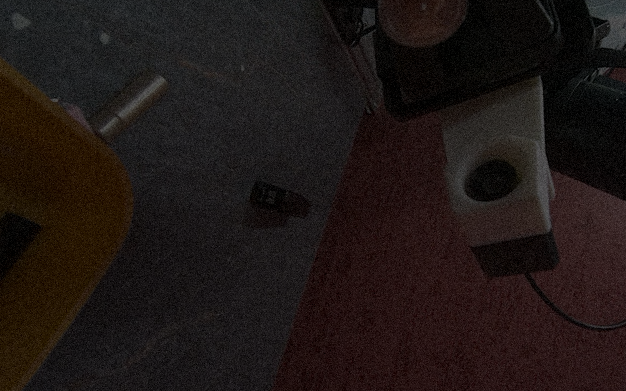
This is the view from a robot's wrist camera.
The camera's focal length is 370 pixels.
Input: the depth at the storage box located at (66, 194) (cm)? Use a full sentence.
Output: From the lens, the storage box located at (66, 194) is about 28.6 centimeters away.
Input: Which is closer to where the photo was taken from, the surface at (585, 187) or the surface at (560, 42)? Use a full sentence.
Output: Between the surface at (585, 187) and the surface at (560, 42), the one that comes first in depth is the surface at (560, 42).
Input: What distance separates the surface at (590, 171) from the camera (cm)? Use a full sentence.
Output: From where the picture was taken, the surface at (590, 171) is about 18.0 centimeters away.
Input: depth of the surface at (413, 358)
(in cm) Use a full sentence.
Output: From the viewpoint of this photo, the surface at (413, 358) is 63.9 centimeters away.
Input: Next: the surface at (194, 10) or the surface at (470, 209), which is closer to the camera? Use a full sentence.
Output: Of the surface at (194, 10) and the surface at (470, 209), the lower depth value goes to the surface at (470, 209).
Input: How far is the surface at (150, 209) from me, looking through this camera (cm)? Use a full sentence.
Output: From the viewpoint of this photo, the surface at (150, 209) is 37.0 centimeters away.
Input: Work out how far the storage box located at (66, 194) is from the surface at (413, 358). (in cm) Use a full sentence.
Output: The direct distance between the storage box located at (66, 194) and the surface at (413, 358) works out to 56.0 centimeters.
